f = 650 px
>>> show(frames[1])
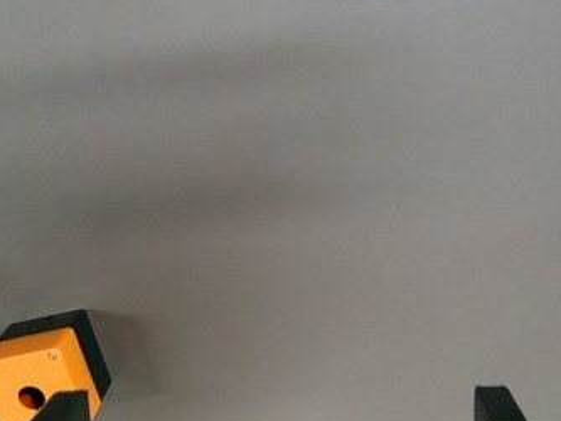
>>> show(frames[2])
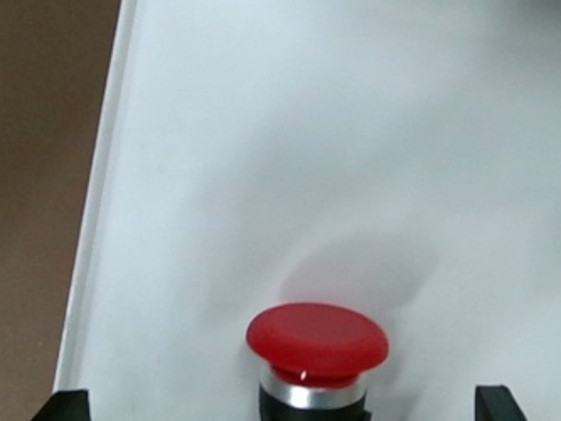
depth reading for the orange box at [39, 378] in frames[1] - 535 mm.
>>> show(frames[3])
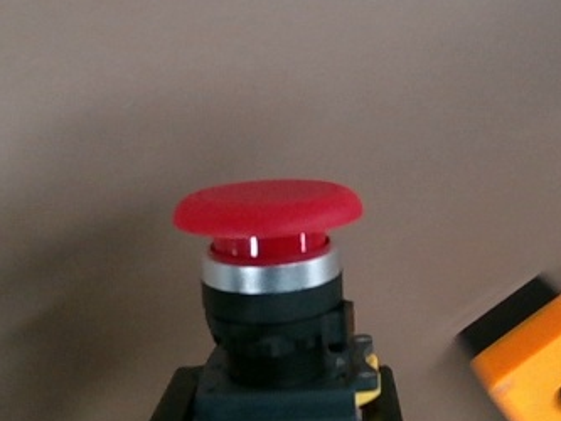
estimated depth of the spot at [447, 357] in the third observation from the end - 583 mm.
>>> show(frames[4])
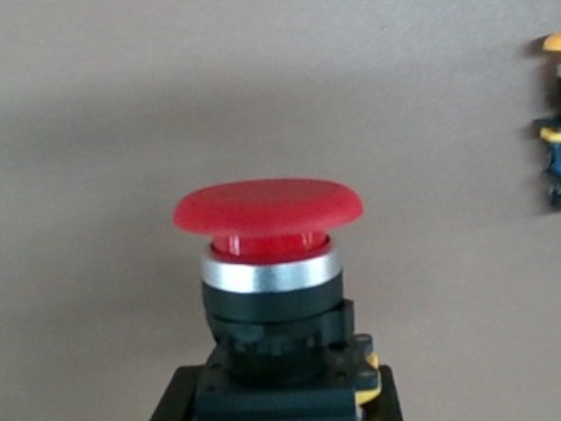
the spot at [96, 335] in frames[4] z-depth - 316 mm.
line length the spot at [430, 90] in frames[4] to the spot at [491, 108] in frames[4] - 29 mm.
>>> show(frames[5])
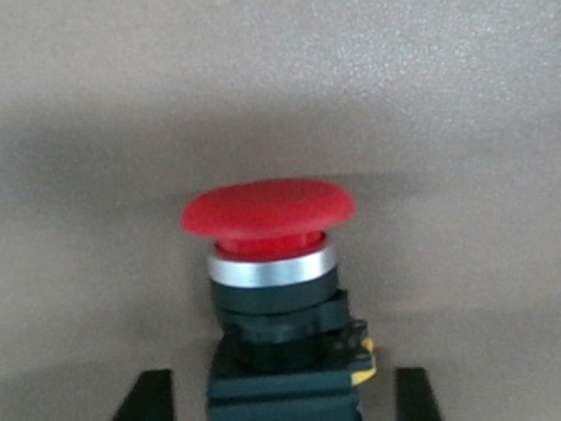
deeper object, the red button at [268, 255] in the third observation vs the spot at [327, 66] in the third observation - The spot at [327, 66] in the third observation.
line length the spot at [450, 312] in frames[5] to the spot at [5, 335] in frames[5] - 115 mm.
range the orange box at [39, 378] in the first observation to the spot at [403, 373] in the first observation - 305 mm.
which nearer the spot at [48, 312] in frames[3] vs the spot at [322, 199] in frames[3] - The spot at [322, 199] in frames[3].
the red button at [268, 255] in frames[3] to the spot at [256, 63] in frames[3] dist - 263 mm.
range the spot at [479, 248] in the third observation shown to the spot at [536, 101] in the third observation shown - 101 mm.
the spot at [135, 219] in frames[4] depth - 302 mm.
